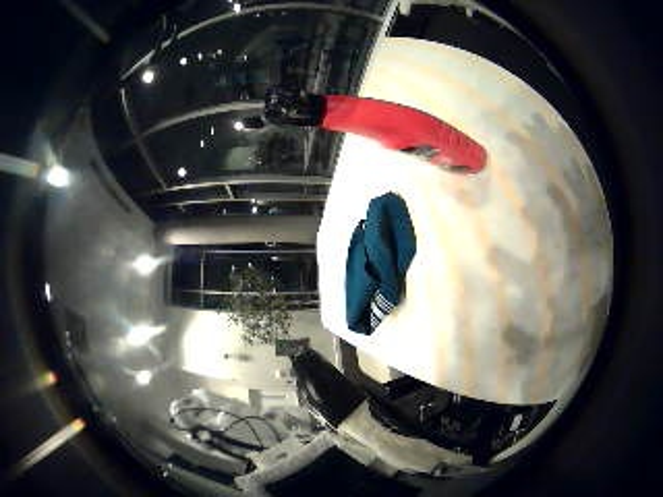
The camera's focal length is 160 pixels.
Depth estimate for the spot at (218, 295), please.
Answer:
129.7 in
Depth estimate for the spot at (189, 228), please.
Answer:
99.1 in
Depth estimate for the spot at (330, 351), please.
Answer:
120.4 in
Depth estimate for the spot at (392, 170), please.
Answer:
14.6 in
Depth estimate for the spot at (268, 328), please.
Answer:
86.4 in
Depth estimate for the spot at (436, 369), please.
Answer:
8.0 in
